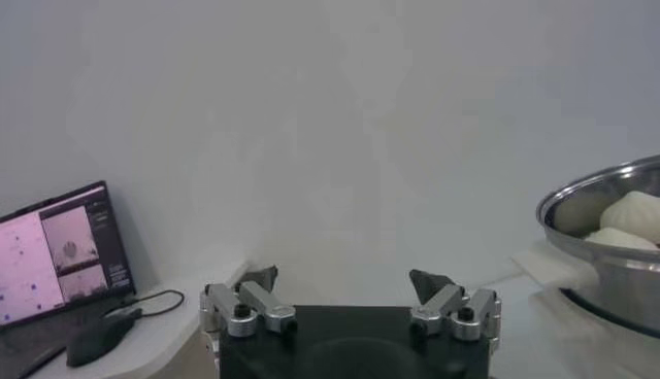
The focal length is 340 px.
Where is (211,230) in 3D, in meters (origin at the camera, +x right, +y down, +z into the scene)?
(-0.257, 0.084, 0.727)

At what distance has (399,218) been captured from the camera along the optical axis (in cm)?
68.4

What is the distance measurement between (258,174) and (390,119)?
28.7 centimetres

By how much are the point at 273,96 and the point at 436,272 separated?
48.4 centimetres

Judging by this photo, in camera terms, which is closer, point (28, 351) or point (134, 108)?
point (28, 351)

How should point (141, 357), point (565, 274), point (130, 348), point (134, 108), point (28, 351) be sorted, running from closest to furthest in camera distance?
1. point (565, 274)
2. point (141, 357)
3. point (130, 348)
4. point (28, 351)
5. point (134, 108)

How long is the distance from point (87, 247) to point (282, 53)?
22.92 inches

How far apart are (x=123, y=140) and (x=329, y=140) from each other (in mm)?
443

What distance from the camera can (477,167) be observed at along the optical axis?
653mm

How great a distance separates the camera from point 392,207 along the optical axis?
682 millimetres

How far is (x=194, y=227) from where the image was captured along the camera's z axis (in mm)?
731

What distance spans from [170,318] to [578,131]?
77.4 centimetres

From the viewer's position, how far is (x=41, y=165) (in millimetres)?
746

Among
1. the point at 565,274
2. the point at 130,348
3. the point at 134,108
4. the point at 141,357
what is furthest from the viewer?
the point at 134,108

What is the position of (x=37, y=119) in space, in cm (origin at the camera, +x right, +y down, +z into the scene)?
(-64.0, -15.4, 73.0)

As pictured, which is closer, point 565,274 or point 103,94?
point 565,274

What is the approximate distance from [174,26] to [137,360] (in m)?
0.60

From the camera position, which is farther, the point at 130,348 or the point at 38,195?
the point at 38,195

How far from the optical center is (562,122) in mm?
622

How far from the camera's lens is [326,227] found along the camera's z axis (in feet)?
2.30

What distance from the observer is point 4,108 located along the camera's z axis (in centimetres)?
73.4

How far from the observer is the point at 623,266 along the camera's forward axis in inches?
10.69

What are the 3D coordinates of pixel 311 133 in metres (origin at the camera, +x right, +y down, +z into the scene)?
(-0.039, -0.115, 0.677)
